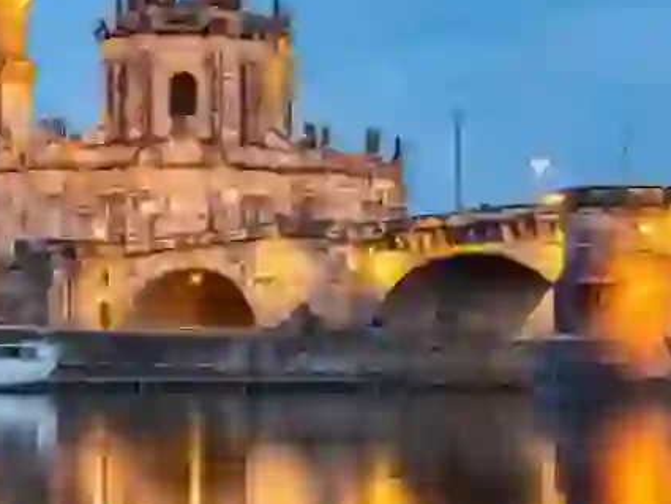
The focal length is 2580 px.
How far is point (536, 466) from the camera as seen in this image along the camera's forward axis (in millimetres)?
39639

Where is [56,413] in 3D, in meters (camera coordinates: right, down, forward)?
(-6.24, 3.60, 58.20)

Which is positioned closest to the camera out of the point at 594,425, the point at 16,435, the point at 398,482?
the point at 398,482

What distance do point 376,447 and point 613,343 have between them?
112 ft

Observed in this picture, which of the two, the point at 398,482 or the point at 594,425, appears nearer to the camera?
the point at 398,482

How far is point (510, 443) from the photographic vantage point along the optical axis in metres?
47.9

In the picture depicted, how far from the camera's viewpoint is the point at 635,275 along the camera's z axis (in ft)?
259

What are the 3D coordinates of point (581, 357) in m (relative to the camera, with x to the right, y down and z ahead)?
(7.41, 3.19, 77.59)

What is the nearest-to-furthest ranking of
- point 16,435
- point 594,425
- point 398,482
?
point 398,482 < point 16,435 < point 594,425

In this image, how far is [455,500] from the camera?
3127 centimetres

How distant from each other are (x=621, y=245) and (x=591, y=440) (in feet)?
98.3

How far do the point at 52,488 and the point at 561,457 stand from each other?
513 inches

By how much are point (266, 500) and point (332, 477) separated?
16.3 ft

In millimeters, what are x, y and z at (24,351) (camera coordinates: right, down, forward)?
(-8997, 2876, 75356)

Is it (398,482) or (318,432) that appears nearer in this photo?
(398,482)

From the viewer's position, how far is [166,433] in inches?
1958

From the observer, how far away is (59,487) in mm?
32171

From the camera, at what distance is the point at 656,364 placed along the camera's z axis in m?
77.7

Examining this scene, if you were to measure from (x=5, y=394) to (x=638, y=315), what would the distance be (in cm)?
2010

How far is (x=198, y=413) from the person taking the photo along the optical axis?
61.5 metres

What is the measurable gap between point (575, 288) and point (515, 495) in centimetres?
4736

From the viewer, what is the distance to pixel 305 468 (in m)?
37.9
